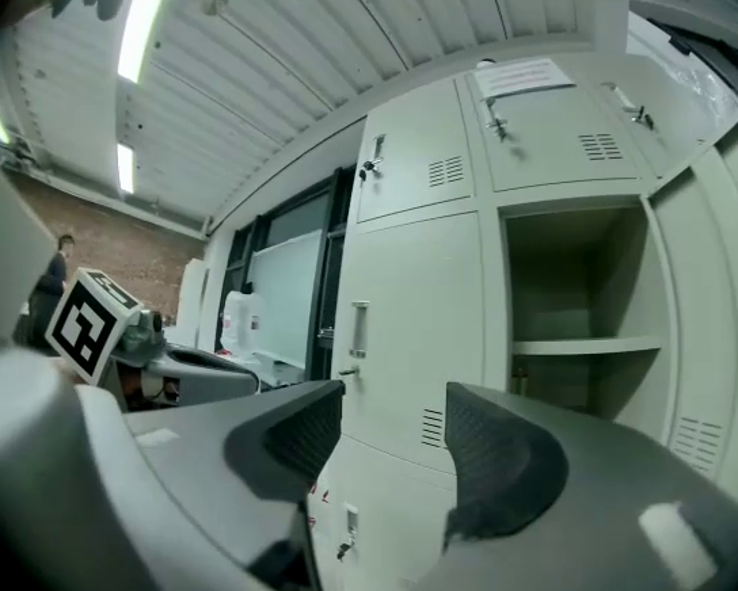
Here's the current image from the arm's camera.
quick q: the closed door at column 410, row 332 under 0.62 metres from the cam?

yes

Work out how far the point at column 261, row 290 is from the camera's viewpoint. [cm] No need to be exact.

~239 centimetres

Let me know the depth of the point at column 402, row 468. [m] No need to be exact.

~0.29 metres

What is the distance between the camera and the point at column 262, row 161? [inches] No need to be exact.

~80 inches

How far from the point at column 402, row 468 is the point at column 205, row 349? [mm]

~3810 millimetres

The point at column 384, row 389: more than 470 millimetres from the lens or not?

no

